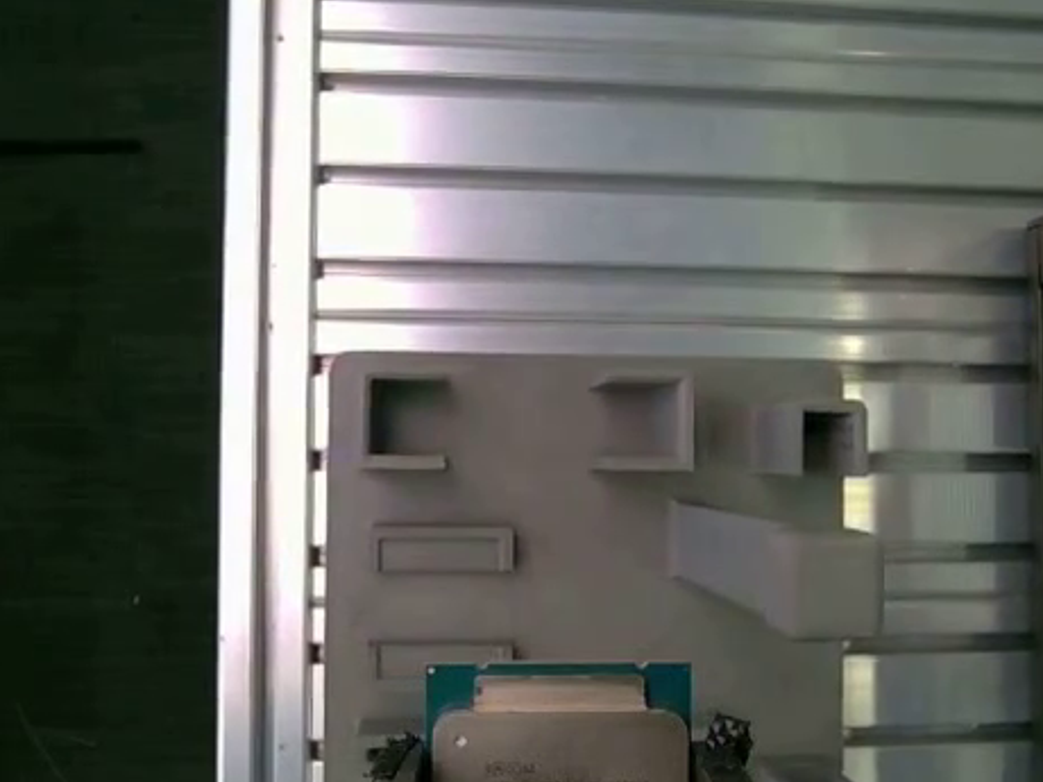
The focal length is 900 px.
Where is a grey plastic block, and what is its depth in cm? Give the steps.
Position in the image: (810, 579)
Edge pixels: (766, 619), (782, 525)
Span in pixels = √((782 - 766)² + (619 - 525)²) = 95 px
Real span ≈ 2.7 cm
Distance from the camera = focal length · real span / span in pixels = 900 · 2.7 / 95 = 25.6 cm
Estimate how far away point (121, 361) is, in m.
1.182
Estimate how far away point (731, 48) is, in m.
0.392
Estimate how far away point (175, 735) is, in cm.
116.6
